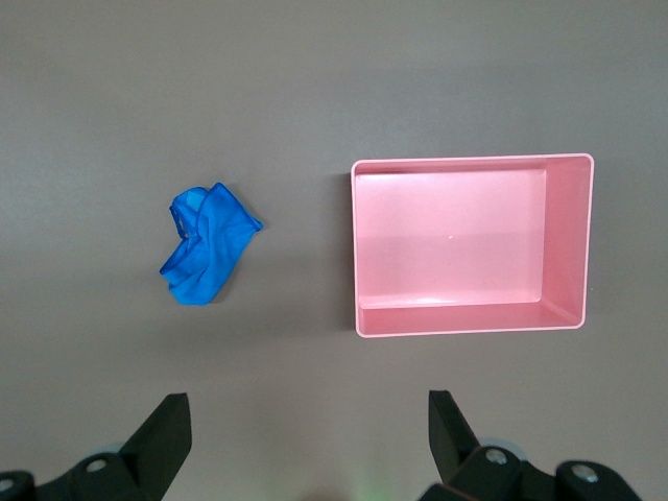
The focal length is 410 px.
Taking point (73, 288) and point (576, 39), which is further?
point (73, 288)

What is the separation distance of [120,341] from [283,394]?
0.920 ft

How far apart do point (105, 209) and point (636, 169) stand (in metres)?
0.825

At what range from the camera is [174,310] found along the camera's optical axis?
651 millimetres

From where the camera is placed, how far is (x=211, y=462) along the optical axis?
0.690 meters

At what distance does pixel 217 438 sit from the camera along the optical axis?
0.683m

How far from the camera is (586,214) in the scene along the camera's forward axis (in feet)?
1.791

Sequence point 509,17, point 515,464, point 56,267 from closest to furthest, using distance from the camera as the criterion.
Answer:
point 515,464, point 509,17, point 56,267

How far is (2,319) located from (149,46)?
495mm

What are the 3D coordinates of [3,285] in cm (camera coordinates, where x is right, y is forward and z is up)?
(-53.3, 64.0, -5.3)

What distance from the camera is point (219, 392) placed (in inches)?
26.40

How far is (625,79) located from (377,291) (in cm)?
49.0

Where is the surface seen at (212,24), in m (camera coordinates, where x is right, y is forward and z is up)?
(-0.181, 0.584, 0.332)

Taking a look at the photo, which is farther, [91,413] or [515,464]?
[91,413]

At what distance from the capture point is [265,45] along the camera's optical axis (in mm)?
589

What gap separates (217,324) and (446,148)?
17.87 inches

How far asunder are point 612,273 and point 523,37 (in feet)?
1.291

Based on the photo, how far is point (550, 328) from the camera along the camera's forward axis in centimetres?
56.0

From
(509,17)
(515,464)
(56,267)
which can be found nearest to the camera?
(515,464)

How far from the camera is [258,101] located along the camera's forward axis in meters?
0.602

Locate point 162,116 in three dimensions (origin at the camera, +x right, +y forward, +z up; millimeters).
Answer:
(-262, 604, 204)

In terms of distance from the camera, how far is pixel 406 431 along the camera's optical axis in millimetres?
682

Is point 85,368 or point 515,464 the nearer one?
point 515,464
